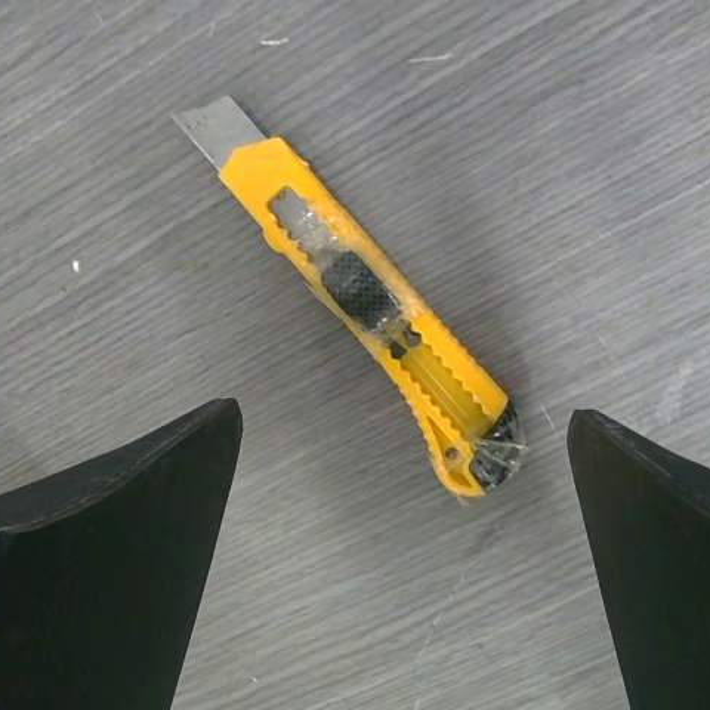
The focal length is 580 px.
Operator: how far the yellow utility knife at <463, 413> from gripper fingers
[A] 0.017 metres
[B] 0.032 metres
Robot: B
